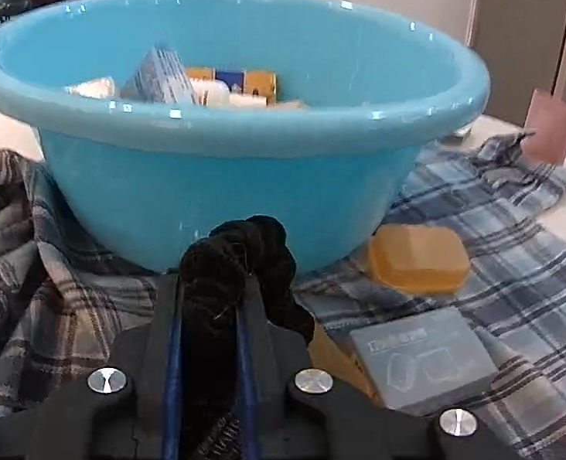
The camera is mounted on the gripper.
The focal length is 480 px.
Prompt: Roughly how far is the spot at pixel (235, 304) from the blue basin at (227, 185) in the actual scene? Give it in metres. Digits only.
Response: 0.080

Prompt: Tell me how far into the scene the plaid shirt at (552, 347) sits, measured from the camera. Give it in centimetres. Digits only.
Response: 24.0

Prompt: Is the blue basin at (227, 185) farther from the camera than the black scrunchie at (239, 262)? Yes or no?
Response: yes

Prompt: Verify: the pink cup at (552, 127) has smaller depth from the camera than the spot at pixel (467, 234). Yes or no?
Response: no

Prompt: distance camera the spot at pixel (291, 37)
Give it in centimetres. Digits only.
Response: 38.2

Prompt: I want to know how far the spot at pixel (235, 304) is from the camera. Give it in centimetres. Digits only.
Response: 11.0

